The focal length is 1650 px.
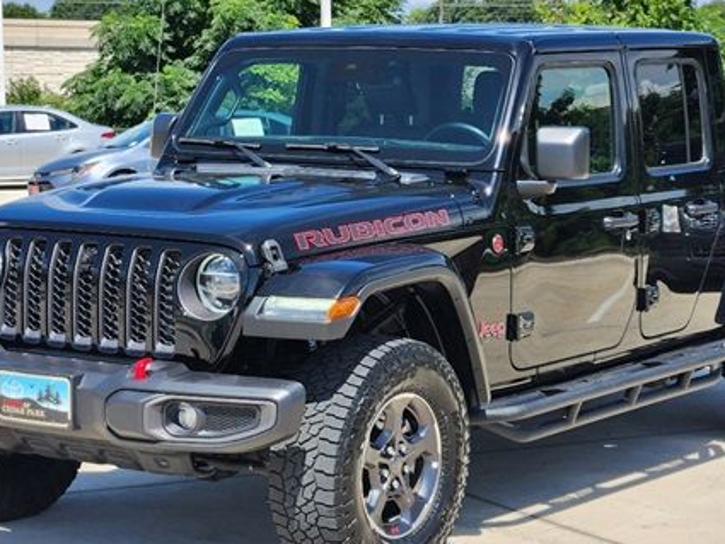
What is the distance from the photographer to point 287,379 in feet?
18.7

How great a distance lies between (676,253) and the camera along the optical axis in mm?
7460

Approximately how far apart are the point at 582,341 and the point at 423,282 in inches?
49.4

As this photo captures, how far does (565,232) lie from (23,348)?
2245mm

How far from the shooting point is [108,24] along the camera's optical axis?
29994 mm

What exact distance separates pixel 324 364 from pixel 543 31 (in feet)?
7.16

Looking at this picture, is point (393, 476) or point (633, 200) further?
point (633, 200)

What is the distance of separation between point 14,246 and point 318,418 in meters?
1.32

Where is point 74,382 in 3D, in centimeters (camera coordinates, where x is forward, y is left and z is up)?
(547, 95, -37)

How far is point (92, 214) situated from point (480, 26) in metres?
2.37

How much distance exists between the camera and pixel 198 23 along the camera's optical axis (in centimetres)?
2983

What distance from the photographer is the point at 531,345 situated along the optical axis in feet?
21.7

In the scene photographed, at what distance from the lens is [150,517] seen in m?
6.71

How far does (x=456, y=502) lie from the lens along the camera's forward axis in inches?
234

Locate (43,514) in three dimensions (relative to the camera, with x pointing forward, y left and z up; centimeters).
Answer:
(676, 130, -99)

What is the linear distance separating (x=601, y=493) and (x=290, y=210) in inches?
88.0

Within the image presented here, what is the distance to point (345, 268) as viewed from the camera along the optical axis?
18.0 feet

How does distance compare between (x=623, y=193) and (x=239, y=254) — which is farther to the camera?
(x=623, y=193)

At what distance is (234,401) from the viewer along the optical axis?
17.3ft

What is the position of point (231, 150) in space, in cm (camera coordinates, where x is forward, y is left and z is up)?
(696, 55, 51)
